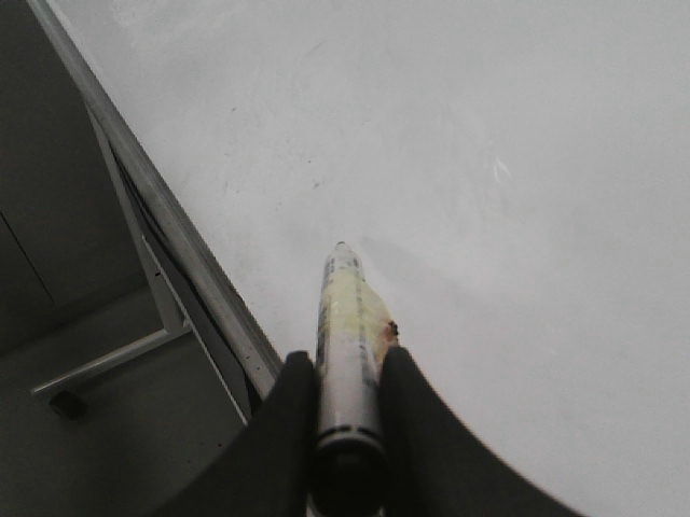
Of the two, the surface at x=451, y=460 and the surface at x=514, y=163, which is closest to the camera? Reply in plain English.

Should be the surface at x=451, y=460.

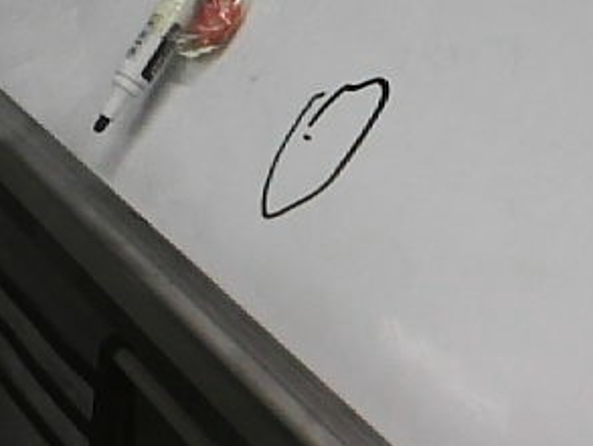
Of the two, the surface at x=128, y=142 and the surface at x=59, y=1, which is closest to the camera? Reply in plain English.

Should be the surface at x=128, y=142.

